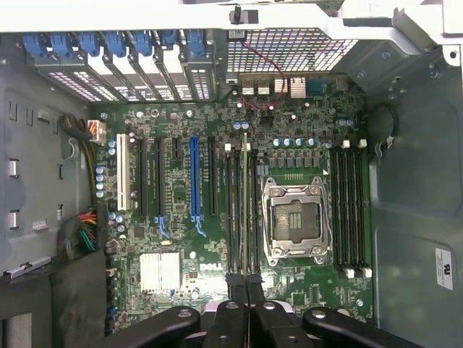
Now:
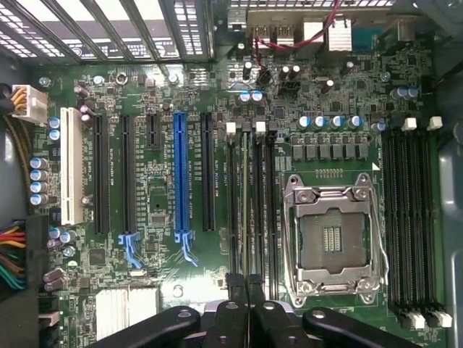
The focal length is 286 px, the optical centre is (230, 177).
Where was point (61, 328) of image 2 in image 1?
[115, 279]
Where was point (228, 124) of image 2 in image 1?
[226, 144]
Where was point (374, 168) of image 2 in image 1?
[324, 173]
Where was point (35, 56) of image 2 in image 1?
[100, 100]
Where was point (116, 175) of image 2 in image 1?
[151, 177]
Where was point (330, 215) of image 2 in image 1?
[294, 204]
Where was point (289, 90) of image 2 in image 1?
[267, 121]
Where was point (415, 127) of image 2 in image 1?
[349, 147]
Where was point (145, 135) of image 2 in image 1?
[171, 151]
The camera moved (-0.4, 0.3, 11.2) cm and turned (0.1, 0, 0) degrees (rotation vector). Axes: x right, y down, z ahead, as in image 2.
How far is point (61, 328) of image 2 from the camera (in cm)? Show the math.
Same point in image 1: (115, 279)
Lens distortion: small
Corrected for the turn = (115, 279) rotated by (-0.1, 0, 0) degrees = (115, 280)
Parallax in x = 115 − 61 = 54 px
Pixels from centre = 115 − 230 = -115 px
Depth = (focal length × move right − pixels from centre × move ahead) / parallax = (286 × (-0.4) − (-115) × 11.2) / 54 = (-114.4 − (-1288)) / 54 = 1173.6 / 54 = 21.7 cm
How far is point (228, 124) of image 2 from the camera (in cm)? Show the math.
Same point in image 1: (226, 144)
Lens distortion: small
Corrected for the turn = (226, 144) rotated by (-0.1, 0, 0) degrees = (226, 145)
Parallax in y = 145 − 124 = 21 px
Pixels from centre = 145 − 177 = -32 px
Depth = (focal length × move down − pixels from centre × move ahead) / parallax = (286 × 0.3 − (-32) × 11.2) / 21 = (85.8 − (-358.4)) / 21 = 444.2 / 21 = 21.2 cm
